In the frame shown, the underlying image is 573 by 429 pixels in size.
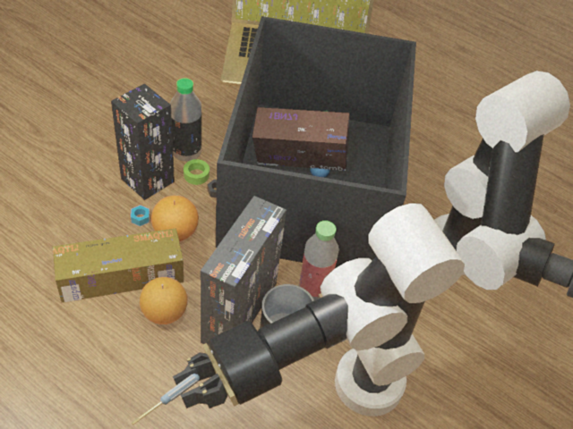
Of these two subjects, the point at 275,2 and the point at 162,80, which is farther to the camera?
the point at 275,2

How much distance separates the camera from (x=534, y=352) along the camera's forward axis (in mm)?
1237

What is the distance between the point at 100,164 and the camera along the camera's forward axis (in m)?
1.424

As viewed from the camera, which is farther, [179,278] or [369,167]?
[369,167]

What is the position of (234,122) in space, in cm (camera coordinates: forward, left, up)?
(121.6, 8.7, 15.2)

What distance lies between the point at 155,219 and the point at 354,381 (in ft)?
1.441

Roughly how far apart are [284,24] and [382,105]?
0.885 ft

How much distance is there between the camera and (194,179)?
140.0 cm

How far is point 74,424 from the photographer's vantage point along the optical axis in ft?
3.574

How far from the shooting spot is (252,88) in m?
1.392

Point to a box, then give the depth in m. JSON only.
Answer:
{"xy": [242, 269], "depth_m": 1.044}

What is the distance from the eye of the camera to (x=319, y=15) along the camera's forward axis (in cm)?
171.5

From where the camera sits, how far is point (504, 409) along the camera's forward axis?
116.4cm

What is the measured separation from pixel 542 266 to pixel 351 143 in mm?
551

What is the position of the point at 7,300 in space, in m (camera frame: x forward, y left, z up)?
(1.213, 0.460, -0.143)

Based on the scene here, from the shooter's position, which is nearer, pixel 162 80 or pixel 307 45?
pixel 307 45

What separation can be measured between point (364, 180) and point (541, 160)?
1.280ft

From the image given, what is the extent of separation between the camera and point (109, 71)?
1602 millimetres
